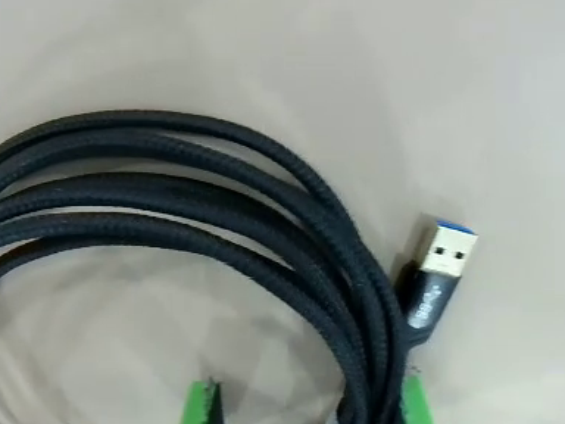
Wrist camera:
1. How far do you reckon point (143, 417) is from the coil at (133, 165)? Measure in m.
approximately 0.081 metres
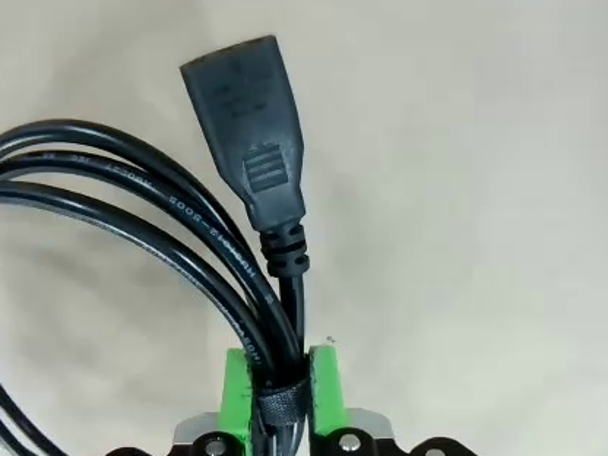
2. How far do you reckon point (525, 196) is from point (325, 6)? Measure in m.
approximately 0.111 metres
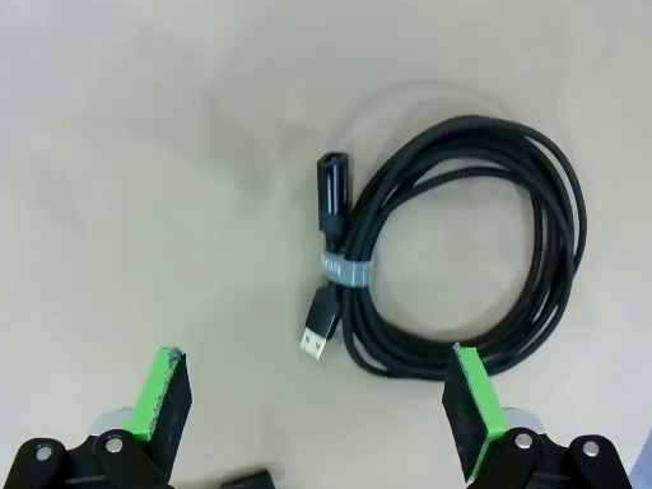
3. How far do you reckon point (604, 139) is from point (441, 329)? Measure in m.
approximately 0.137 metres
